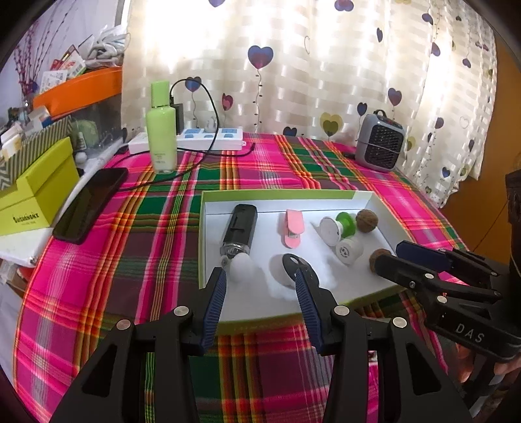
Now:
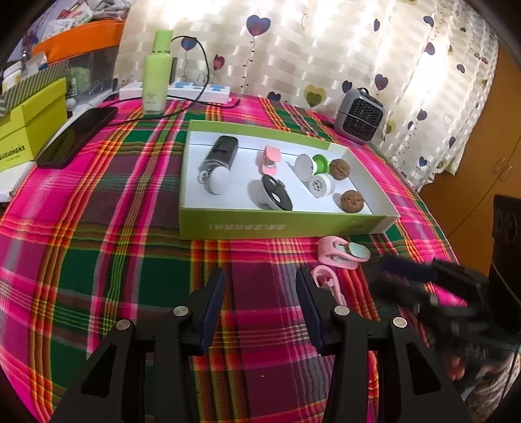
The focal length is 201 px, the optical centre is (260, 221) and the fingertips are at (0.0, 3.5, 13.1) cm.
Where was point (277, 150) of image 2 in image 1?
[299, 215]
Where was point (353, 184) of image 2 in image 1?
[382, 232]
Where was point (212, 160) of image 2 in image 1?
[230, 245]
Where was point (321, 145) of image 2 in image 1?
[345, 195]
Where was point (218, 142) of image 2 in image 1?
[234, 215]
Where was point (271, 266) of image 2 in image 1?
[297, 353]
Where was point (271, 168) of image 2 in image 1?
[294, 238]
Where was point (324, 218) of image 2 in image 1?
[351, 302]
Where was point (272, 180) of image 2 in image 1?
[295, 259]
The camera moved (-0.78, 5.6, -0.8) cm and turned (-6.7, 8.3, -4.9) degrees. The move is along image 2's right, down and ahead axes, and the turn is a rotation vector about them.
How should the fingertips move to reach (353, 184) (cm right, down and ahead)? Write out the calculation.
Same point in image 1: (382, 232)
Lens distortion: too large to triangulate
Depth by eye ≈ 28.2 cm
Right of the camera ≈ 14.4 cm
Down from the camera ≈ -5.7 cm
From the fingertips = (right, down, depth) − fingertips = (14.4, -5.7, 28.2) − (0.0, 3.5, 13.1) = (14.4, -9.2, 15.1) cm
Would the fingertips close on that exact spot? no
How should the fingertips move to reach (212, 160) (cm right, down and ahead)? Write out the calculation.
Same point in image 1: (230, 245)
Lens distortion: small
Corrected for the turn = (230, 245) rotated by (6.7, -8.3, 4.9) degrees = (199, 218)
Shift in y = 218 − 160 = 58 px
Pixels from centre = 218 − 221 = -3 px
Depth = (focal length × move down − pixels from centre × move ahead) ÷ shift = (201 × 5.6 − (-3) × (-0.8)) ÷ 58 = (1125.6 − 2.4) ÷ 58 = 1123.2 ÷ 58 = 19.4 cm
Right of the camera ≈ -4.9 cm
Down from the camera ≈ -6.2 cm
From the fingertips = (right, down, depth) − fingertips = (-4.9, -6.2, 19.4) − (0.0, 3.5, 13.1) = (-4.9, -9.7, 6.3) cm
Would the fingertips close on that exact spot? no
